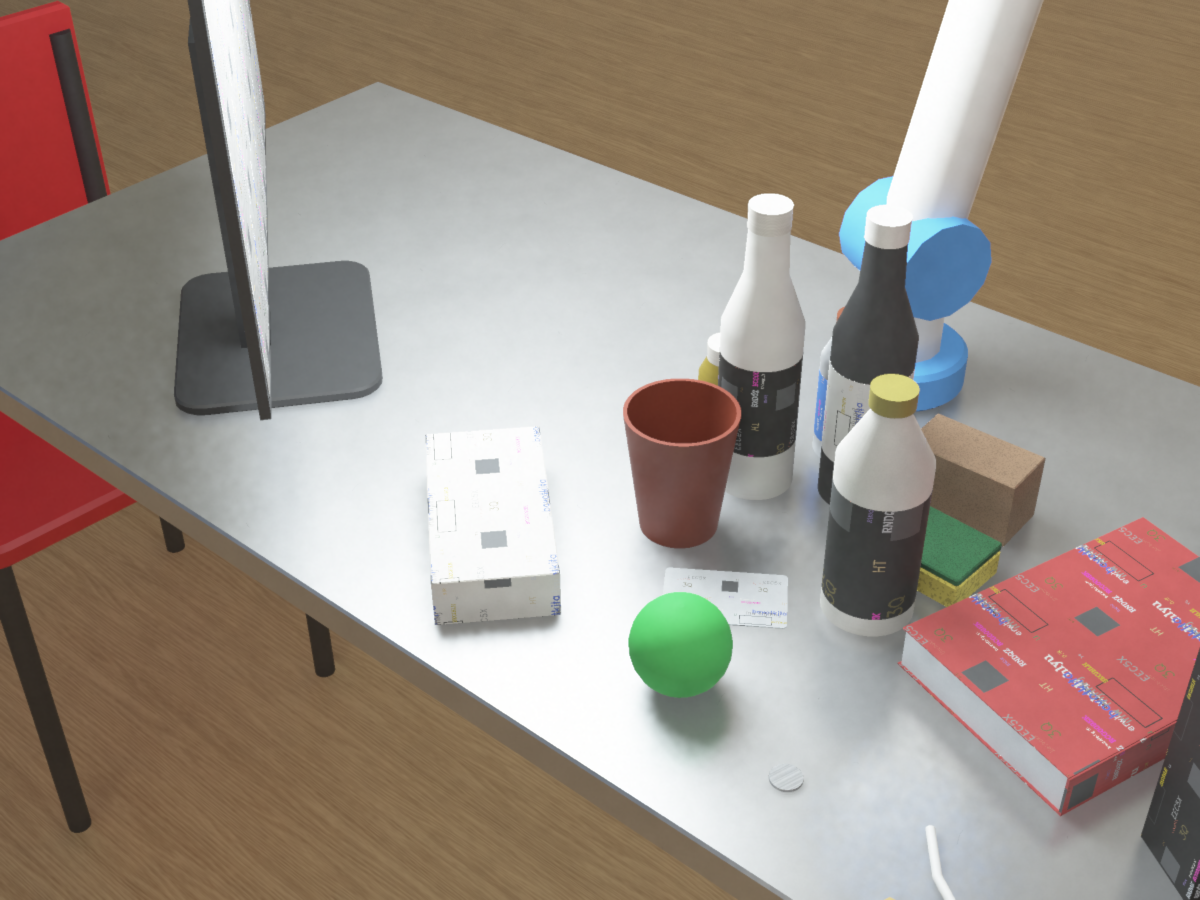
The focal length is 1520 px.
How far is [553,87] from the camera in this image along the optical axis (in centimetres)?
373.2

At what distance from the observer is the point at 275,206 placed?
5.000 feet

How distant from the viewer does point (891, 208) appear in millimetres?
1018

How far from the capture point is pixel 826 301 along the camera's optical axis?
1.368 m

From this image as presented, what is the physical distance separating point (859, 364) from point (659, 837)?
35.3 cm

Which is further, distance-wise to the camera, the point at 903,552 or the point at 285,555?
the point at 285,555

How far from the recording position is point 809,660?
100.2cm

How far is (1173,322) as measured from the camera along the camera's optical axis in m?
2.837

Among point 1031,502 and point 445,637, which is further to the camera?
point 1031,502

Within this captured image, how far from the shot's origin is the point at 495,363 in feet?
4.235

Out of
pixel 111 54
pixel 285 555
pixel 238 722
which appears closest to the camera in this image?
pixel 285 555

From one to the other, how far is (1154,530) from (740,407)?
0.982 ft

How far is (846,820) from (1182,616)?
27.3 cm

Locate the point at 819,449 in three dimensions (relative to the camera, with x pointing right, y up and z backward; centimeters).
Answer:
(17.0, 0.0, -117.8)

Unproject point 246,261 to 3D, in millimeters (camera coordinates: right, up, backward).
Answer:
(-231, 123, -994)

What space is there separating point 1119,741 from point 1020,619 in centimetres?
11.1

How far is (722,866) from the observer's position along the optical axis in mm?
878
